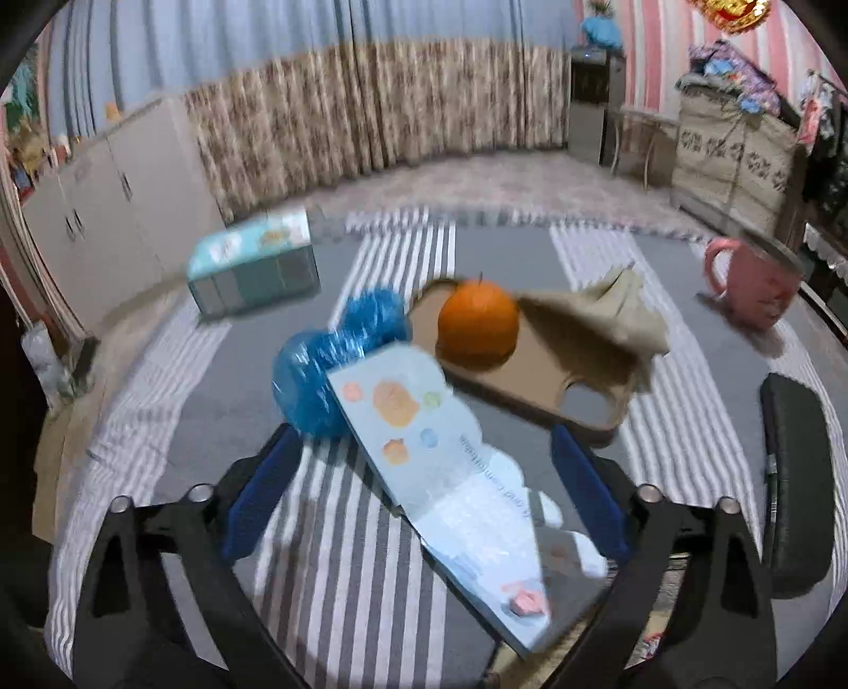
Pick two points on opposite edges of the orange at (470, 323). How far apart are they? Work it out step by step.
True size ~ 4.5 cm
Edges: (437, 319), (518, 331)
Size in pixels = sqrt((518 - 437)**2 + (331 - 319)**2) = 82 px
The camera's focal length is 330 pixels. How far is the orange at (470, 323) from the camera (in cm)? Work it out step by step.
Depth = focal length * true size / size in pixels = 330 * 4.5 / 82 = 18.1 cm
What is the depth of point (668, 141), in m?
1.50
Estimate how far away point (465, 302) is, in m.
0.17
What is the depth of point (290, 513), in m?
0.13
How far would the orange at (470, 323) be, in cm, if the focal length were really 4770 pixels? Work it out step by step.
Depth = focal length * true size / size in pixels = 4770 * 4.5 / 82 = 261.8 cm
